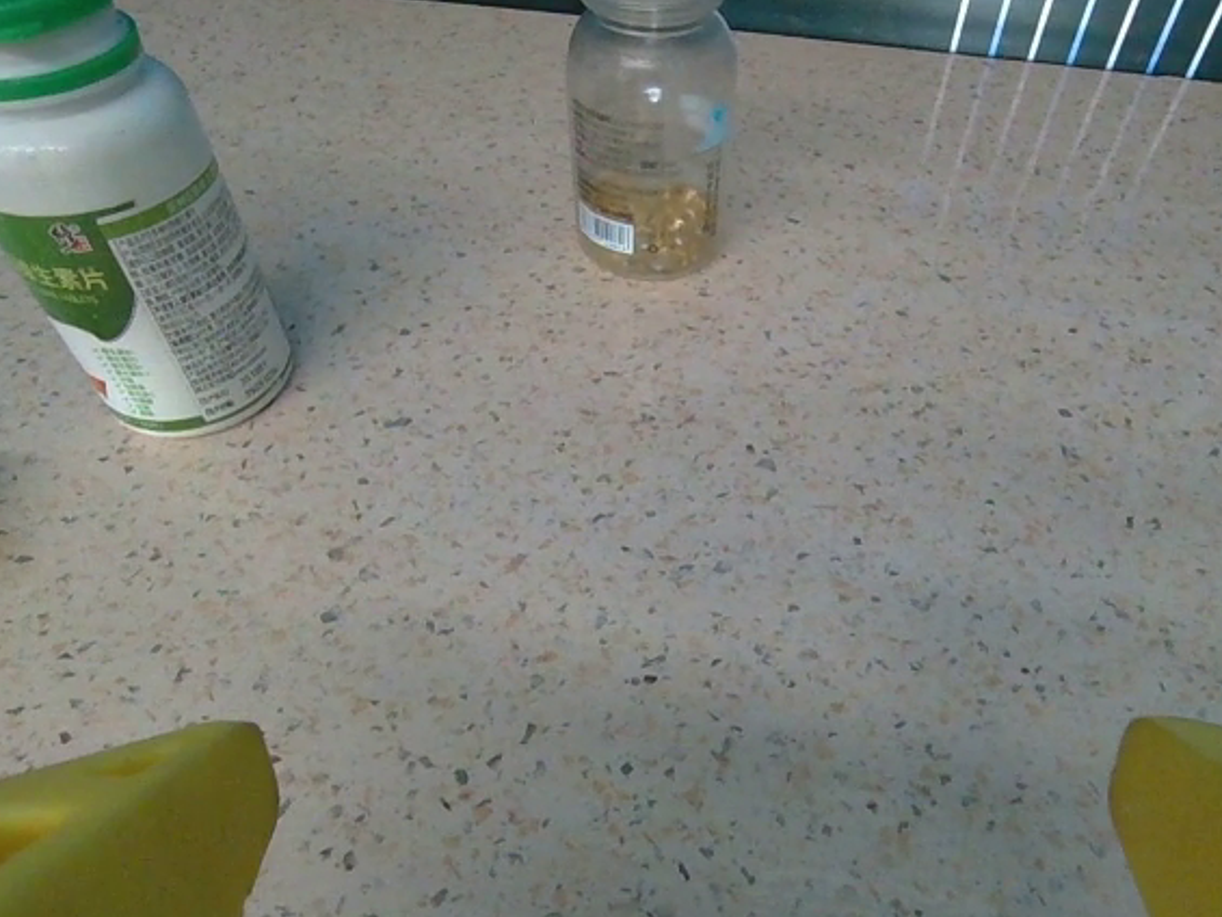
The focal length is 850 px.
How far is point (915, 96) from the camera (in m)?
0.374
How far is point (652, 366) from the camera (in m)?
0.252
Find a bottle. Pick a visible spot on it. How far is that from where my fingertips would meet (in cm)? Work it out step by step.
Where the fingertips would meet: at (690, 764), depth ~ 9.3 cm
Bottle: at (654, 52), depth ~ 22.7 cm
Forward = object depth - fingertip depth = 22.7 - 9.3 = 13.4 cm
Right of the fingertips ~ -0.8 cm
Down from the fingertips ~ -14.1 cm
Straight-line distance = sqrt(forward**2 + right**2 + down**2) = sqrt(13.4**2 + (-0.8)**2 + (-14.1)**2) = 19.5 cm
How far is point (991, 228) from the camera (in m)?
0.306
